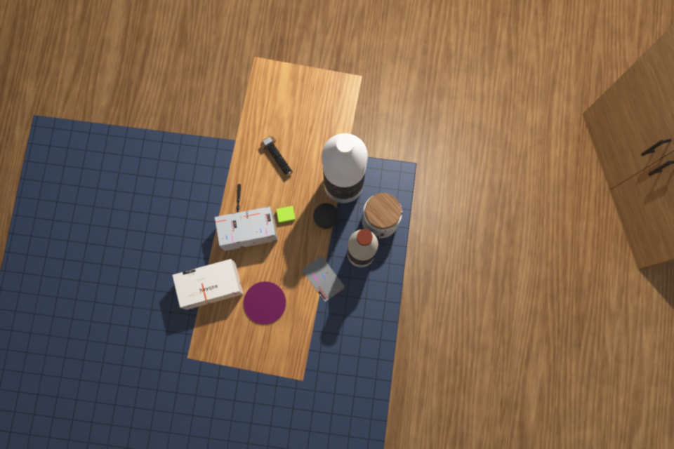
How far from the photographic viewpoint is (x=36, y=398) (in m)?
1.556

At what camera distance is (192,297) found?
152.1cm

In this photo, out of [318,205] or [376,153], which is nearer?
[318,205]

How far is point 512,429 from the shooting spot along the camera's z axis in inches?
91.55

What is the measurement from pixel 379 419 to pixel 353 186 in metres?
0.493

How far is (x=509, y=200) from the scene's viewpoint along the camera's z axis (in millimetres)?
2456

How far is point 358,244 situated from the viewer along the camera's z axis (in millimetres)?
1410

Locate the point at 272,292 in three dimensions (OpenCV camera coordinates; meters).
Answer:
(-0.141, 0.147, 1.590)

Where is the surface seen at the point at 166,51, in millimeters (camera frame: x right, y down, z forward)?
(-594, -601, 2552)

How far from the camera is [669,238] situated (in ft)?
7.046

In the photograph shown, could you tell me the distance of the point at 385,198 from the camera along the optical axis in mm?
1513

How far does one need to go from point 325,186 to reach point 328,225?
3.34 inches

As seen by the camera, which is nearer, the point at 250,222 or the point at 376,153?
the point at 250,222

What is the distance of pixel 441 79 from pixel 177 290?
4.525ft

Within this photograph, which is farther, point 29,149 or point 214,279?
point 29,149

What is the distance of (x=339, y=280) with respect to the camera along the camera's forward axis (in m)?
1.597

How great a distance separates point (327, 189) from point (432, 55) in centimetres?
115.0
